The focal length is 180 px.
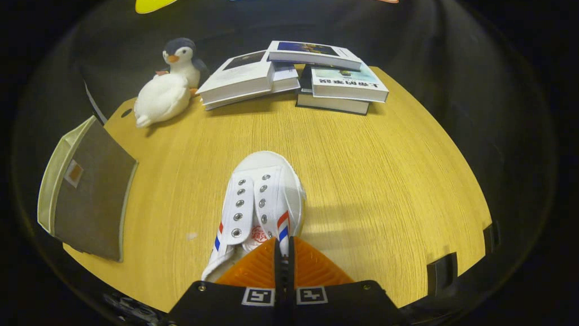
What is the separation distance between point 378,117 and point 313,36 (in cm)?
47.9

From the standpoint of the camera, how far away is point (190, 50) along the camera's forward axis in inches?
14.87

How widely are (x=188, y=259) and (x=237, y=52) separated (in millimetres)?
764

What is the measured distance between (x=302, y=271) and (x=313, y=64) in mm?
460

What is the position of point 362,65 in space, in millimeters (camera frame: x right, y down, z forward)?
(207, -315, 423)

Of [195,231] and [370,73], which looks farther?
[370,73]

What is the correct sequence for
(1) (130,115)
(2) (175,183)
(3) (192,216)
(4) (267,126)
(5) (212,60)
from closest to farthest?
(3) (192,216) < (2) (175,183) < (4) (267,126) < (1) (130,115) < (5) (212,60)

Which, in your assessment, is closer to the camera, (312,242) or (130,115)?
(312,242)

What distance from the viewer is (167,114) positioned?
0.382m

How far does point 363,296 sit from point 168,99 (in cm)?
51.7

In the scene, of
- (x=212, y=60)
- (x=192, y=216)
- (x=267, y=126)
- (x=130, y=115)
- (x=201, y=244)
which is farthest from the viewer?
(x=212, y=60)

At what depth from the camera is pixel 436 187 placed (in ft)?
0.822

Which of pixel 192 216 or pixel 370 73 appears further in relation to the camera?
pixel 370 73

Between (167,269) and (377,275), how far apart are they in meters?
0.315

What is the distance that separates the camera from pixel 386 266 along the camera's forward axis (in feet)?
0.633

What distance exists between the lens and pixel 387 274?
185 mm

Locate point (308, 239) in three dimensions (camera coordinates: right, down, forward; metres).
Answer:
(0.027, 0.120, 0.232)

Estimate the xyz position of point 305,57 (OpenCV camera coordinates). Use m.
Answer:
(0.041, -0.290, 0.375)

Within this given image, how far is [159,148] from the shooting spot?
1.185 ft

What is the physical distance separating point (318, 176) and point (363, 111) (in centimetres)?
21.3

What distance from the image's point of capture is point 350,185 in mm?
274

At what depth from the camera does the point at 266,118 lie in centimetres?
38.5

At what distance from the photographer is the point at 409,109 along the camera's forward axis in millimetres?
385
